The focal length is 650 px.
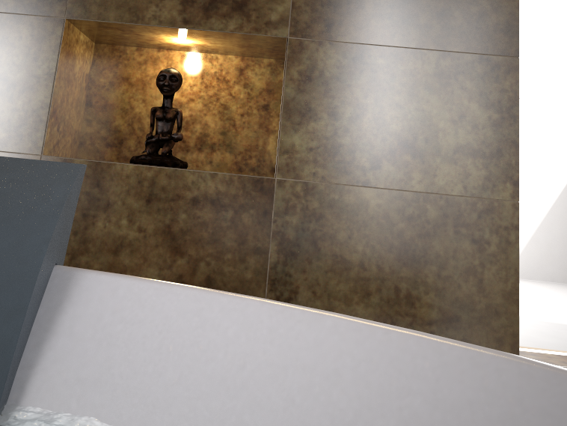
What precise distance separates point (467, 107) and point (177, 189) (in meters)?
0.75

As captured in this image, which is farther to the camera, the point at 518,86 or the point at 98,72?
the point at 98,72

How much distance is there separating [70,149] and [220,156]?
43 cm

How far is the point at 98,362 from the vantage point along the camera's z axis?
0.72 meters

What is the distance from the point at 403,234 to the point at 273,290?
0.34 meters

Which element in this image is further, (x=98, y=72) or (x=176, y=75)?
(x=98, y=72)

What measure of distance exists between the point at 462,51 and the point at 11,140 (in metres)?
1.16

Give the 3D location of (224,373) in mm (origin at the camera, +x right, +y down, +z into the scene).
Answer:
(-58, 148, 680)

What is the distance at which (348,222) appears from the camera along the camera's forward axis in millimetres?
1627

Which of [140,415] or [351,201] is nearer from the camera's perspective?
[140,415]

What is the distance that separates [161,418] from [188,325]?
89mm

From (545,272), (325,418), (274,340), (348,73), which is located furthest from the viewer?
(545,272)

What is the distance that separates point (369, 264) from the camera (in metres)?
1.63

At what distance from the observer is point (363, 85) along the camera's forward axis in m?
1.62

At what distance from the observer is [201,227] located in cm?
162

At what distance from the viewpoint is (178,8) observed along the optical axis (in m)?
1.61

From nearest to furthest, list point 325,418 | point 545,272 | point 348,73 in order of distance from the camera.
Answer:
point 325,418 < point 348,73 < point 545,272

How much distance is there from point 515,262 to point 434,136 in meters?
0.34

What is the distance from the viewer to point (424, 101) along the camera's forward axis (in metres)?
1.62

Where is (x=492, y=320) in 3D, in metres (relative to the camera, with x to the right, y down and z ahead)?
(0.48, 0.24, 1.64)

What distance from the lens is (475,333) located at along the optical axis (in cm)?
164

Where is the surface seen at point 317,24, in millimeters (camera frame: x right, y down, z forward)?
(91, -474, 1613)

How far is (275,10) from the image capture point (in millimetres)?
1609
